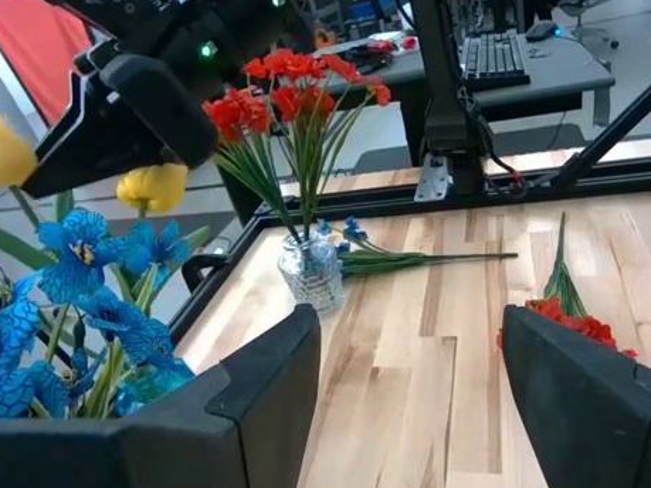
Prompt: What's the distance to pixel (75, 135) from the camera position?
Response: 0.273 m.

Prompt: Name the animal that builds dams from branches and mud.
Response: The beaver

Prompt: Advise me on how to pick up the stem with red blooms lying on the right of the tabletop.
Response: Grip it gently by the green stem.

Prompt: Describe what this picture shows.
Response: Dark gripper fingers reach over a wooden tabletop with red flowers in a clear glass vase, loose stems lying nearby, and blue and yellow flowers at the left.

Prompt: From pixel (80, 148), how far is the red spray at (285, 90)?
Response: 0.261 m.

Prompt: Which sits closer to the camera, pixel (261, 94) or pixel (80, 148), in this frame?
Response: Pixel (80, 148).

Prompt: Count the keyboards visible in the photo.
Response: There is one keyboard.

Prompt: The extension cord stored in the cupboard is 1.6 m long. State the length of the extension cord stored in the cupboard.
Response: 1.6 m

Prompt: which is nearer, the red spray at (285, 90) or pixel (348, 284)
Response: The red spray at (285, 90).

